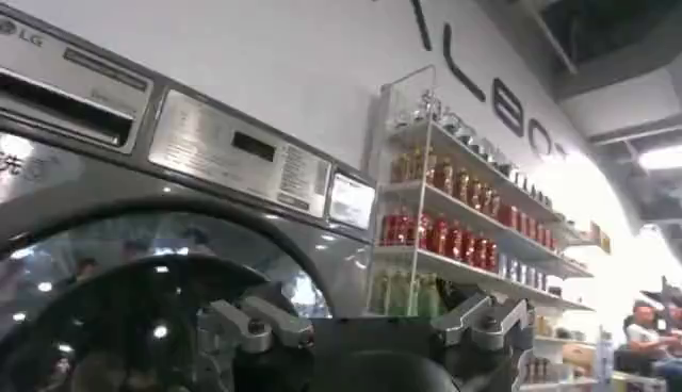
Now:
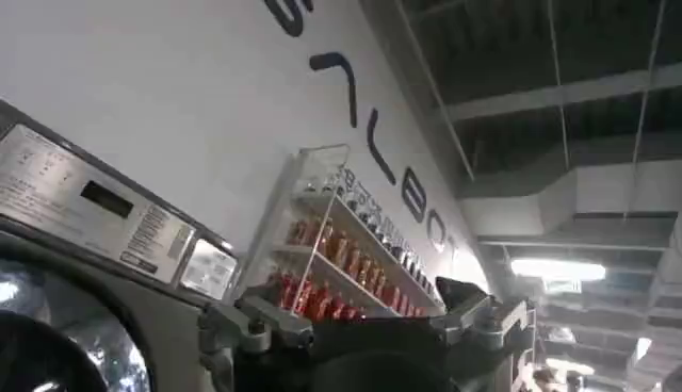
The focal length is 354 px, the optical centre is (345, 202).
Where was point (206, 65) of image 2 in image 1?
[273, 26]
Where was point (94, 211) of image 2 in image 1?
[246, 158]
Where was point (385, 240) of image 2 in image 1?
[490, 159]
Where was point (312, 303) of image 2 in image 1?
[432, 234]
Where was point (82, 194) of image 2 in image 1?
[233, 144]
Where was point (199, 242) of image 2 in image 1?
[337, 176]
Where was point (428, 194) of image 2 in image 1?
[524, 102]
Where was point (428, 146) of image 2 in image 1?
[514, 49]
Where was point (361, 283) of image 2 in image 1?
[476, 208]
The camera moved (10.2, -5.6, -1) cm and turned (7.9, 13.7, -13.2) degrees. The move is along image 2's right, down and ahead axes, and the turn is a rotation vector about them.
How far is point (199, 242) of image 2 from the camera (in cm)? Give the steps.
In image 1: (337, 176)
Lens distortion: small
Corrected for the turn = (337, 176) rotated by (-7.9, -13.7, 13.2) degrees = (252, 213)
Disparity in x = 252 - 199 = 53 px
Pixels from centre = 252 - 345 = -93 px
Depth = (focal length * move right - pixels from centre * move ahead) / disparity = (354 * 10.2 - (-93) * (-1)) / 53 = (3610.8 - 93) / 53 = 3517.8 / 53 = 66.4 cm
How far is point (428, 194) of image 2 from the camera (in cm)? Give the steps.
In image 1: (524, 102)
Lens distortion: small
Corrected for the turn = (524, 102) rotated by (-7.9, -13.7, 13.2) degrees = (436, 189)
Disparity in x = 436 - 428 = 8 px, too small to triangulate
Estimated depth: about 386.9 cm
